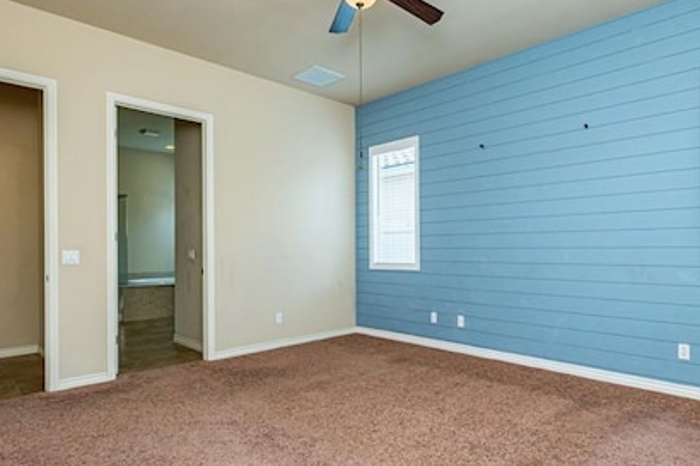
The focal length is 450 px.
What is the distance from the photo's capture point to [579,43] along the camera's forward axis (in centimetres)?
403

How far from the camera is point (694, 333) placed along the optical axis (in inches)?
130

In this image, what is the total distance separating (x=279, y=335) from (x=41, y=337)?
2.74 m

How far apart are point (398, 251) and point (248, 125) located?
7.64ft

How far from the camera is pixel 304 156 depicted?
571cm

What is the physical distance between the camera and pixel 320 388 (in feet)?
12.4

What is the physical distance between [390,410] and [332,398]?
52 cm

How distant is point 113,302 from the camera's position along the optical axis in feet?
13.7

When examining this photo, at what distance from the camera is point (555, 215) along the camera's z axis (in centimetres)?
418

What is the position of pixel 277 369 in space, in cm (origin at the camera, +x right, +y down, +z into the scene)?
(-69, 133, 439)

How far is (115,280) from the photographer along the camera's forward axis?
417 centimetres

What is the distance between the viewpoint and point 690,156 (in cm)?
335

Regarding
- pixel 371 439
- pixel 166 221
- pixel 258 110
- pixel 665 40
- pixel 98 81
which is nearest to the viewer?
pixel 371 439

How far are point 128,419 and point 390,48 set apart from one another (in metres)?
3.83

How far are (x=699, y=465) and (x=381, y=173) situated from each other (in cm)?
448

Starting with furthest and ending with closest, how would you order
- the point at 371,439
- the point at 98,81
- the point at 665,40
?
1. the point at 98,81
2. the point at 665,40
3. the point at 371,439

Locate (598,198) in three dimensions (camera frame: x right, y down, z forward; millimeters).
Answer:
(2200, -296, 3890)

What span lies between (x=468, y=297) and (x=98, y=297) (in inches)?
141

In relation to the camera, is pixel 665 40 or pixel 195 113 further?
pixel 195 113

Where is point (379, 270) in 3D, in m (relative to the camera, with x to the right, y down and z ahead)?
(0.41, 0.50, 5.89)

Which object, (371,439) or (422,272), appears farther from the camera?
(422,272)

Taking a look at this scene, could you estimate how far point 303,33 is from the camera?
13.6 feet
